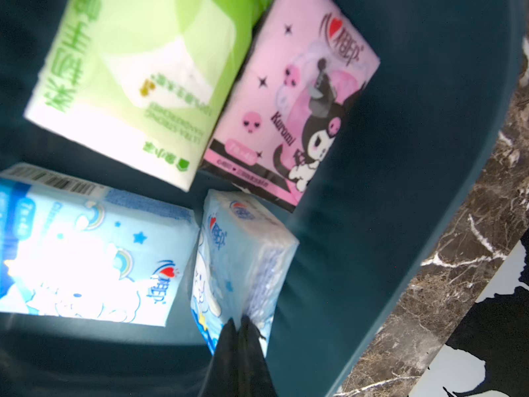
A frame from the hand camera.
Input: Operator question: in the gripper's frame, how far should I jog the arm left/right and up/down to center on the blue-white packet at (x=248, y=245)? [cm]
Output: Right 0.4 cm; up 3.7 cm
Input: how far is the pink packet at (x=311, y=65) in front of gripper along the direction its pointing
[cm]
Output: 3.2 cm
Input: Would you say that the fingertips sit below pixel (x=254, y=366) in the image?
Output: No
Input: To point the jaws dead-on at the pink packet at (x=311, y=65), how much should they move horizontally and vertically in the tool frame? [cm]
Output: Right 2.8 cm; up 9.4 cm
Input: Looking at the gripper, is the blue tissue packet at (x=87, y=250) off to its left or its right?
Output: Left
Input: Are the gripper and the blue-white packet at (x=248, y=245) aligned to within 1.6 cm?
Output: No
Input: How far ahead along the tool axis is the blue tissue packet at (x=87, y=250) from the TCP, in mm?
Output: 6 mm
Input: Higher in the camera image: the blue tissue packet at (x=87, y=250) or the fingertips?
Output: The blue tissue packet at (x=87, y=250)
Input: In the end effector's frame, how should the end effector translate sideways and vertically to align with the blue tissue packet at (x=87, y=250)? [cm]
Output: Left 5.7 cm; up 3.5 cm
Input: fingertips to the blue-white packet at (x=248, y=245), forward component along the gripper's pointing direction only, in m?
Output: 0.006 m
